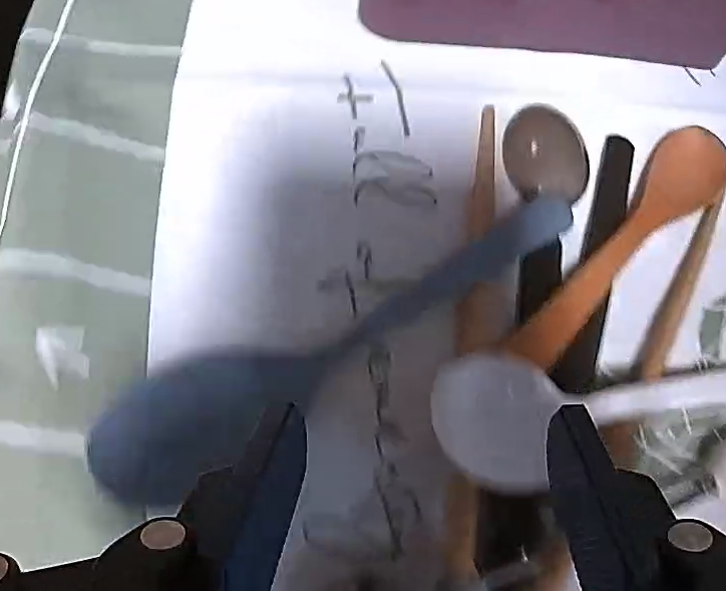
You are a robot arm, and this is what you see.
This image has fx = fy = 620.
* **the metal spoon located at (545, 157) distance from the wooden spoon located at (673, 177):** 0.050 m
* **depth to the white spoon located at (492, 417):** 0.144 m
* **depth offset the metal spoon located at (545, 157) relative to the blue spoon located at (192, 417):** 0.061 m
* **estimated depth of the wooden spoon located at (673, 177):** 0.203 m
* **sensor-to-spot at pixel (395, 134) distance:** 0.203 m
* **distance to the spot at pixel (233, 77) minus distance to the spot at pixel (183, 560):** 0.131 m
